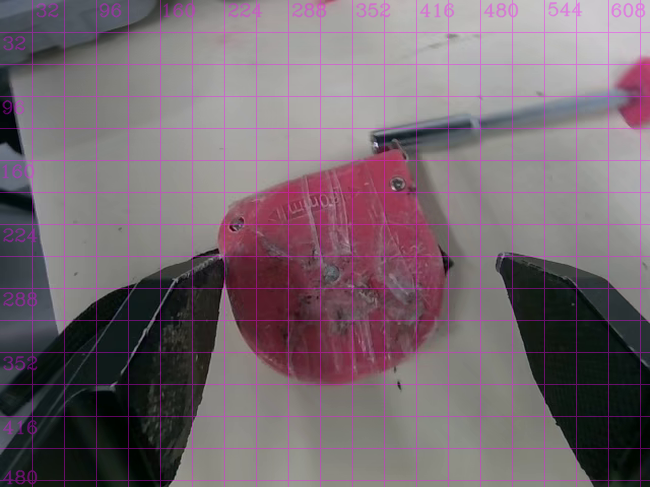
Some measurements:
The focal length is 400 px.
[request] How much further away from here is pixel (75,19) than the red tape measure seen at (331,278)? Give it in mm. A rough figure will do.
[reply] Approximately 37 millimetres.
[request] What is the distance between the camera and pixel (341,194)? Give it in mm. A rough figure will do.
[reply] Approximately 107 millimetres.
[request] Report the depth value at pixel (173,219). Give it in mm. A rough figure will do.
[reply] The camera is 125 millimetres from pixel (173,219).
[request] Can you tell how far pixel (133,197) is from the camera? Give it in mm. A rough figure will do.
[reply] That's 129 millimetres.
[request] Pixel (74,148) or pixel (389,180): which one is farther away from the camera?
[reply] Pixel (74,148), it's more distant.
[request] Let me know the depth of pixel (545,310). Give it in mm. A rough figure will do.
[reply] It's about 79 millimetres away.
